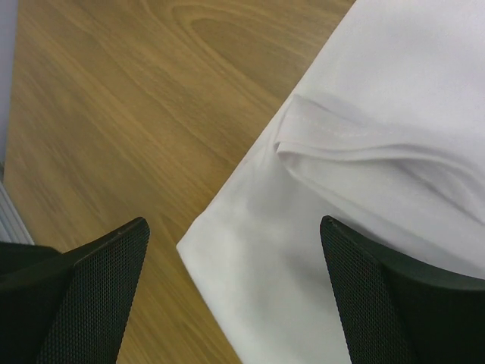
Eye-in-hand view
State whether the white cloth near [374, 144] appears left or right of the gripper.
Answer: Going by the photo, right.
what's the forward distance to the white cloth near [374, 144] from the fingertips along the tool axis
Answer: The white cloth near [374, 144]: 0.019 m.
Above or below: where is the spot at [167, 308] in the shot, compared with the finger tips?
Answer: The spot at [167, 308] appears below the finger tips in the shot.
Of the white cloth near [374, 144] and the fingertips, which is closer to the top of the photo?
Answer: The white cloth near [374, 144] is nearer the top of the photo than the fingertips.
